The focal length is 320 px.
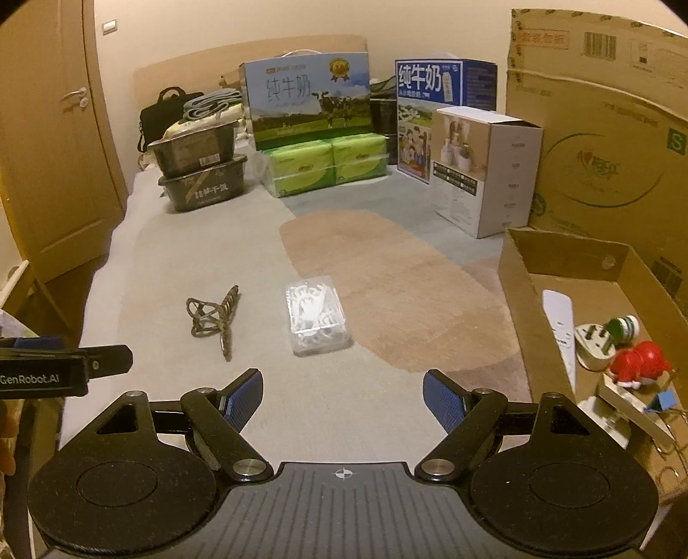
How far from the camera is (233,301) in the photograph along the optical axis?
365mm

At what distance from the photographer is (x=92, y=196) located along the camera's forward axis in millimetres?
1326

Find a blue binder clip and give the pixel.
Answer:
(664, 404)

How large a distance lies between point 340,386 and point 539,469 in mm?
232

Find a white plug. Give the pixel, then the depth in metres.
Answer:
[596, 344], 0.252 metres

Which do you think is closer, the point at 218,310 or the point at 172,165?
the point at 218,310

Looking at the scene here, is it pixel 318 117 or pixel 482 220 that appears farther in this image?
pixel 318 117

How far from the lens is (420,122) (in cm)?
58.6

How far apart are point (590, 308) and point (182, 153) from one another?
0.75 metres

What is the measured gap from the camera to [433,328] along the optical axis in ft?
1.06

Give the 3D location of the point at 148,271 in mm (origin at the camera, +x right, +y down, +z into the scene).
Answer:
(-311, -43, 447)

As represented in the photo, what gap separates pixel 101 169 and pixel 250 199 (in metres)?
1.39

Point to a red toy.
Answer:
[641, 359]

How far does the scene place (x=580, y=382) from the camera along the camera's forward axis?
24.3 cm

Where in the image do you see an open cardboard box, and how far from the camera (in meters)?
(520,280), 0.295 meters

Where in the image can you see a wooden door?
(56, 142)

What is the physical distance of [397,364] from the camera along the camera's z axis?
0.29 meters

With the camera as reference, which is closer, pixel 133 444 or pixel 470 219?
pixel 133 444

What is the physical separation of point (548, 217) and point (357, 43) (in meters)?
1.75

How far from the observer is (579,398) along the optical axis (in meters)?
0.23

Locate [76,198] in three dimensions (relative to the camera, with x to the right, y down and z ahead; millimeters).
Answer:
(-1491, -558, 1271)

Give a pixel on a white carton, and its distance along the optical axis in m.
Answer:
[484,170], 0.393 m

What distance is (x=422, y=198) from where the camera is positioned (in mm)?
584
